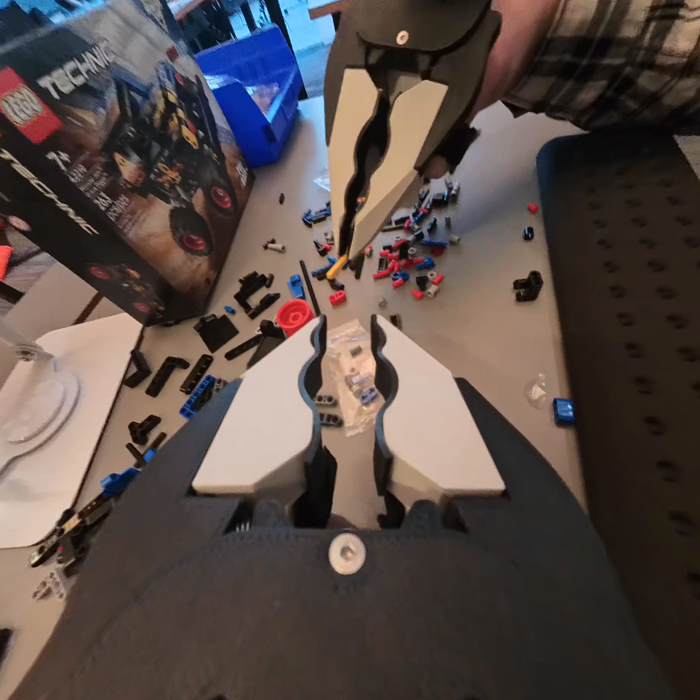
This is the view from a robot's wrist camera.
<question>Is pixel 459,671 nearer the camera than pixel 485,261 is? Yes or no?</question>
<answer>Yes.</answer>
<question>Tell me which of pixel 398,548 and pixel 513,311 is more distant from the lens.</question>
<answer>Pixel 513,311.</answer>
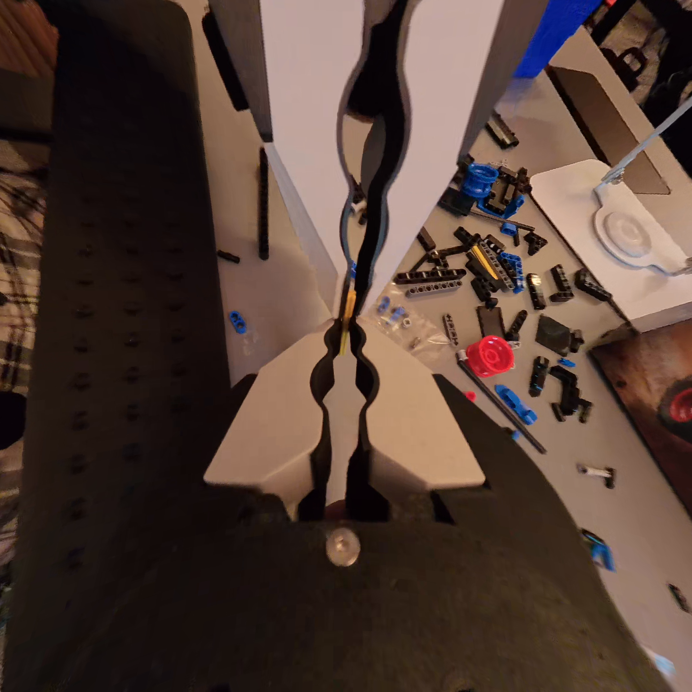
<question>Is pixel 507,77 nearer the camera than pixel 492,497 is? Yes or no?</question>
<answer>No.</answer>
<question>Tell me which of pixel 343,233 and pixel 674,657 is more distant from the lens.</question>
<answer>Pixel 674,657.</answer>
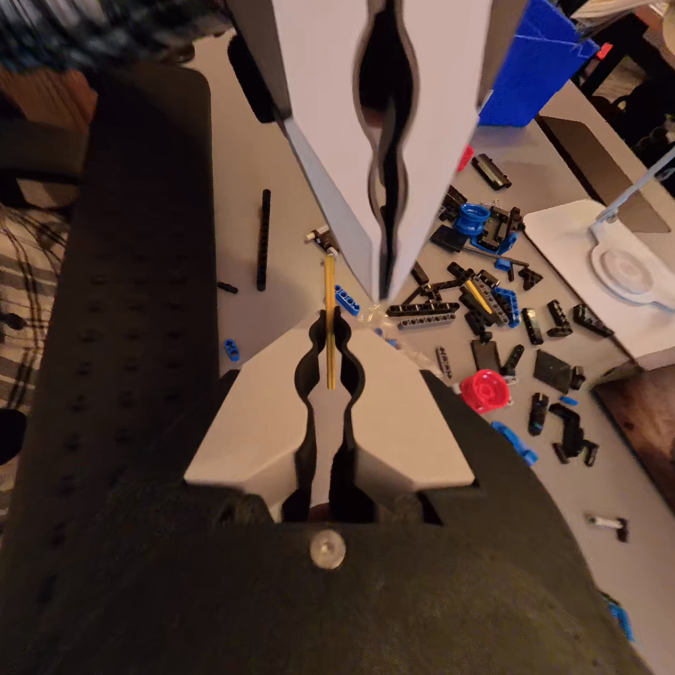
<question>Is pixel 367,325 nearer the camera than pixel 655,341 is? Yes or no?</question>
<answer>Yes.</answer>
<question>Tell me which of pixel 612,76 and pixel 117,61 is more distant from the lens.</question>
<answer>Pixel 612,76.</answer>
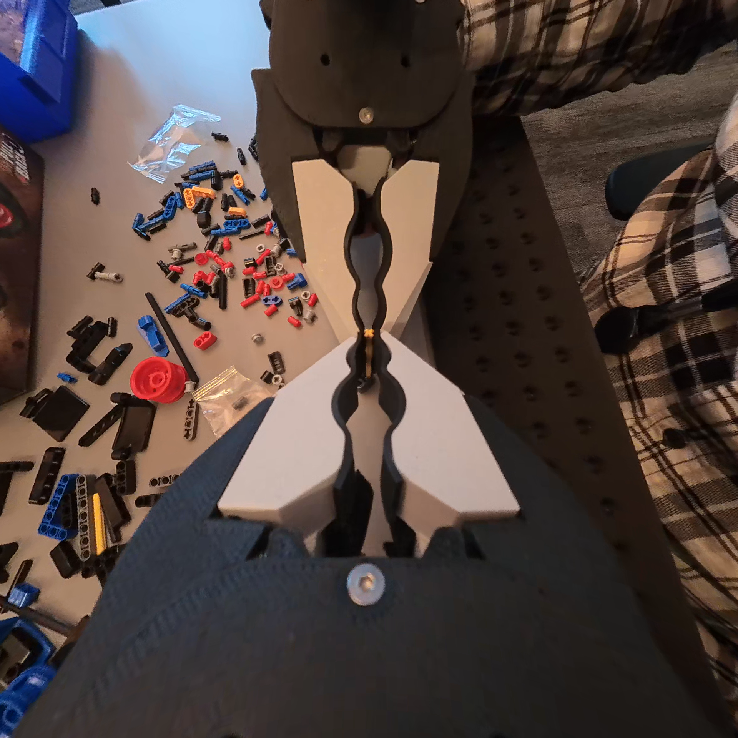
<question>Is pixel 162,264 nearer the camera than pixel 641,273 is? Yes or no?</question>
<answer>No.</answer>
<question>Tell me which of pixel 100,173 and pixel 81,22 is more distant from the lens.</question>
<answer>Pixel 81,22.</answer>
